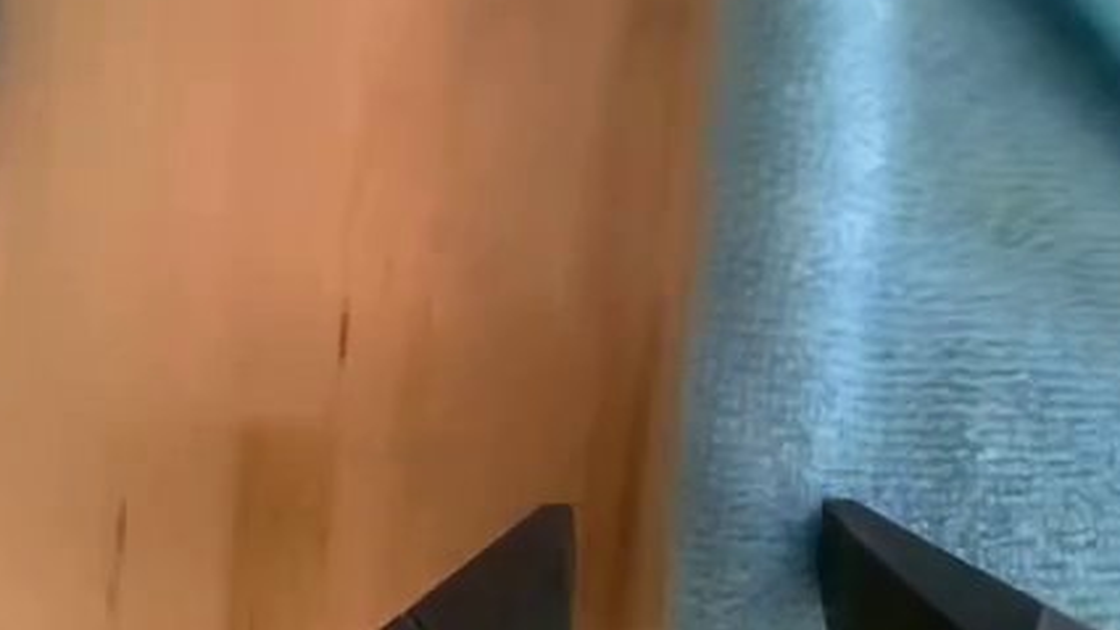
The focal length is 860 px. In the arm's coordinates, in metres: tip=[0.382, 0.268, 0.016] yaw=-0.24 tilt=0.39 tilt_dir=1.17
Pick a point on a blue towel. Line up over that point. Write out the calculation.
Blue towel: pixel (1023, 351)
Going straight down, the gripper lands at: (701, 533)
Offset right in the image ≈ 0.048 m
Offset up in the image ≈ 0.025 m
Image right, in the arm's axes = (cos(yaw), sin(yaw)) = (cos(-0.24), sin(-0.24)) = (0.971, -0.238)
Image up, in the arm's axes = (-sin(yaw), cos(yaw)) = (0.238, 0.971)
Move = offset right × image right + offset up × image up = 0.048 × (0.971, -0.238) + 0.025 × (0.238, 0.971) = (0.053, 0.013) m
Goal = tip + move = (0.382, 0.268) + (0.053, 0.013) = (0.435, 0.281) m
Distance to move = √(0.053² + 0.013²) = 0.055 m
Lined up to begin with (within 0.02 m)? 0.055 ≥ 0.02, so no
